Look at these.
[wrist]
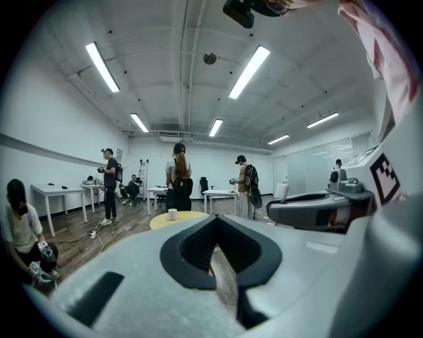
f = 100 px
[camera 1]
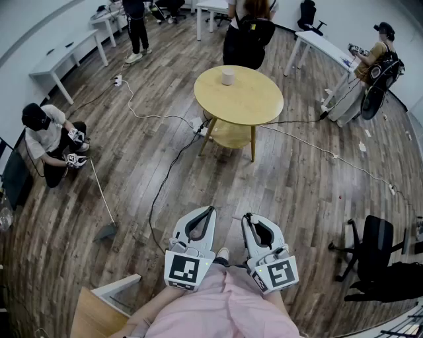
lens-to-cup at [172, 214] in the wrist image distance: 2.7 ft
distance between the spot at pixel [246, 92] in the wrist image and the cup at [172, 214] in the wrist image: 11.2 ft
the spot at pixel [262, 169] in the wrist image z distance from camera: 18.3 ft
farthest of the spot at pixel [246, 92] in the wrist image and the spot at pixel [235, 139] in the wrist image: the spot at pixel [235, 139] in the wrist image
